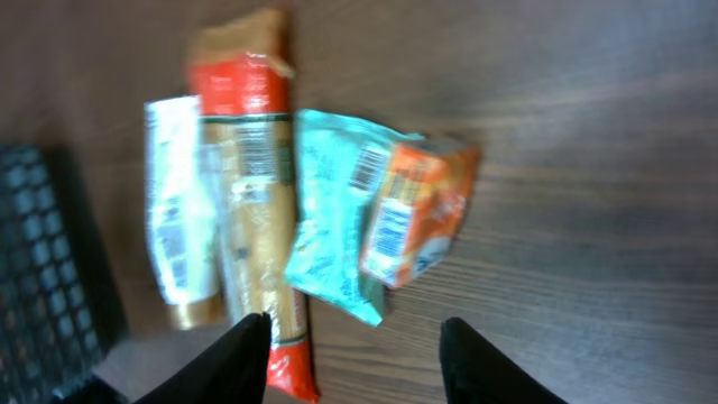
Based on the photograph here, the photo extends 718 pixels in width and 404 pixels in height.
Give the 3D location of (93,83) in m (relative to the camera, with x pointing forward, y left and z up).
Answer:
(0.461, 0.335, 0.150)

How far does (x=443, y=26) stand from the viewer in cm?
19.4

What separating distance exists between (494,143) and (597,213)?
5.9cm

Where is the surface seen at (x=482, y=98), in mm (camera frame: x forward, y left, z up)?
(190, -67, 54)

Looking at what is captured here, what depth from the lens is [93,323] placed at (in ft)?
1.783

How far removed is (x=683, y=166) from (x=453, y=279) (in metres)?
0.123

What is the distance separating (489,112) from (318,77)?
0.120 m

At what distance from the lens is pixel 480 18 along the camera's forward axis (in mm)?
183

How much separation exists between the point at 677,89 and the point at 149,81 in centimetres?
42.6

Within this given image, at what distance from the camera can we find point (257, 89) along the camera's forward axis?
24.9cm

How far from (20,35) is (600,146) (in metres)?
0.802

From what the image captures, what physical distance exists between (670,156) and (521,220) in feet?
0.220

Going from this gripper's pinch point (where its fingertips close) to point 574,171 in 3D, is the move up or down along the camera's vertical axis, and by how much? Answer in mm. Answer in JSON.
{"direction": "up", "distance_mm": 49}

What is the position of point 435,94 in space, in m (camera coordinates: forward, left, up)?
(0.205, -0.045, 0.060)

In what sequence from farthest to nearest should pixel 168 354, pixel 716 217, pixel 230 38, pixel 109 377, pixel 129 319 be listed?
1. pixel 109 377
2. pixel 129 319
3. pixel 168 354
4. pixel 230 38
5. pixel 716 217

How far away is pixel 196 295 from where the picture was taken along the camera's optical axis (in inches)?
13.17

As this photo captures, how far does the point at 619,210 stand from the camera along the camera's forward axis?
0.544 ft

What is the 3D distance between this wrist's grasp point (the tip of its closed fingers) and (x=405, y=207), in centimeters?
8.6

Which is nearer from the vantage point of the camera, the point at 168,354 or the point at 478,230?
the point at 478,230

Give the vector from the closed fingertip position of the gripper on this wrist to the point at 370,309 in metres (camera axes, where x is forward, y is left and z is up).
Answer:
(0.140, -0.010, -0.035)

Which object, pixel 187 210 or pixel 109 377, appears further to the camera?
pixel 109 377

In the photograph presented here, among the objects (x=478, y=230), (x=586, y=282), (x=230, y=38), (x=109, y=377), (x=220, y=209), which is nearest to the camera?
(x=586, y=282)

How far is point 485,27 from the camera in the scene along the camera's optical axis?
0.598 ft

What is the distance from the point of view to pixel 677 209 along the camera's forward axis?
0.504 ft

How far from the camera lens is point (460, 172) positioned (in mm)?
181

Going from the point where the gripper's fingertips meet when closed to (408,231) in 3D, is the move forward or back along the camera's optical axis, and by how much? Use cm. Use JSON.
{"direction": "forward", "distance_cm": 8.0}
